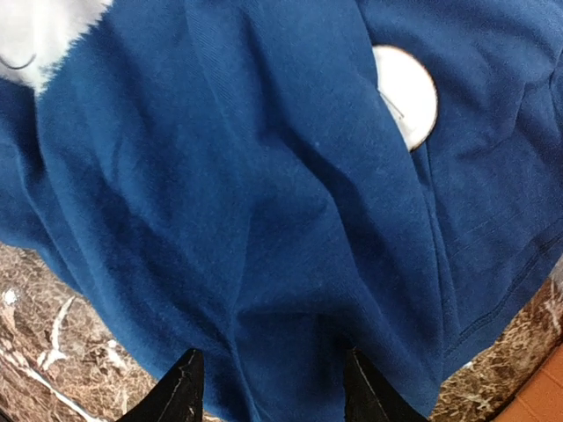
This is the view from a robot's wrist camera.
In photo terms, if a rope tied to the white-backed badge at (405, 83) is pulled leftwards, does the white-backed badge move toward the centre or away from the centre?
toward the centre
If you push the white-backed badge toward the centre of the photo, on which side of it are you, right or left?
right
